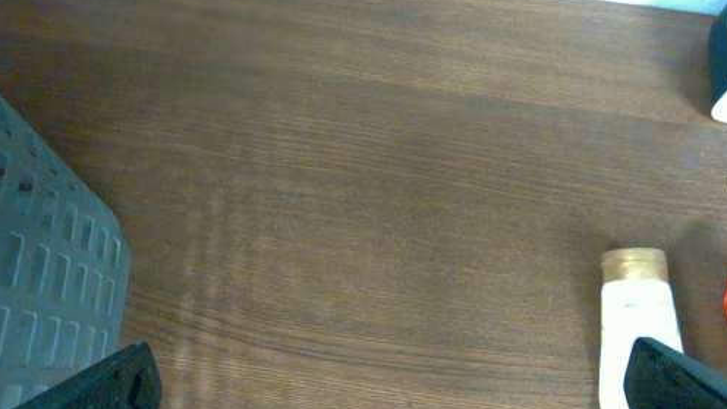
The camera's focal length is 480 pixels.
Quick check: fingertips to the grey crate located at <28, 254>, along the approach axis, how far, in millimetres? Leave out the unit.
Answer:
152
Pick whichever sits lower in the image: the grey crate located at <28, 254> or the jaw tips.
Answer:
the jaw tips
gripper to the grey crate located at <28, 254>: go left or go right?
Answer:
left
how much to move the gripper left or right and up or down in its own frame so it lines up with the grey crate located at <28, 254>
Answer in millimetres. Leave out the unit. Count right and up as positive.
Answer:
[-206, -72]
